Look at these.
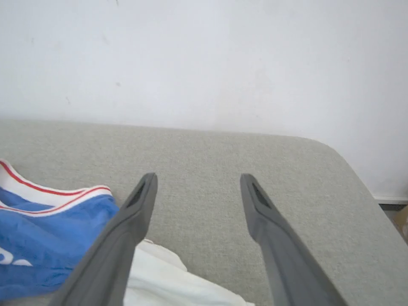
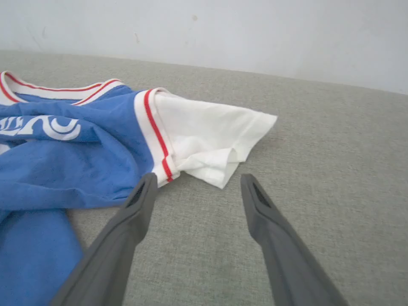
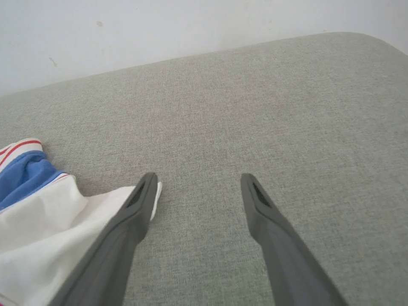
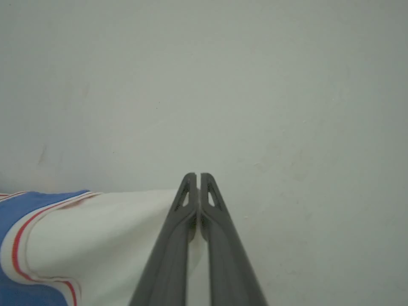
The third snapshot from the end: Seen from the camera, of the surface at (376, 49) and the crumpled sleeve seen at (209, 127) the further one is the surface at (376, 49).
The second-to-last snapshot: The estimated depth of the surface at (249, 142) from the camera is 190 mm.
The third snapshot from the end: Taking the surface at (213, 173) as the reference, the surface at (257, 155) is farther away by 32 mm.
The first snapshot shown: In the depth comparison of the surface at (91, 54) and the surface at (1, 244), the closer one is the surface at (1, 244).
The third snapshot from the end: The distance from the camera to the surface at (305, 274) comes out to 60 mm.
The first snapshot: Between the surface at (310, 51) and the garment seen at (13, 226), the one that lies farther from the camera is the surface at (310, 51).
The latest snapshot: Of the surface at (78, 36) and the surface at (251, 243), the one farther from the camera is the surface at (251, 243).
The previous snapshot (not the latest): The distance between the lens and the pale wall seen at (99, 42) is 399 mm.
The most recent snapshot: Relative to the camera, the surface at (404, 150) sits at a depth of 183 mm.
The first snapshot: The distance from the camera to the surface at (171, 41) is 393 mm.
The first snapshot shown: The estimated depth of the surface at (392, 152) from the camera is 580 mm.
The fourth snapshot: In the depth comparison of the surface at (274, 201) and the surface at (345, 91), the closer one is the surface at (345, 91).
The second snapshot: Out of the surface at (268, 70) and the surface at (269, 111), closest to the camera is the surface at (269, 111).
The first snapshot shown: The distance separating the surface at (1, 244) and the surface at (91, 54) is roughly 361 mm.
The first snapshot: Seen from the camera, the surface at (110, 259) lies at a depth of 64 mm.
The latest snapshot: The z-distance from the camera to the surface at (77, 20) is 166 mm.
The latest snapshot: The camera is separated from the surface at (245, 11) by 159 mm.
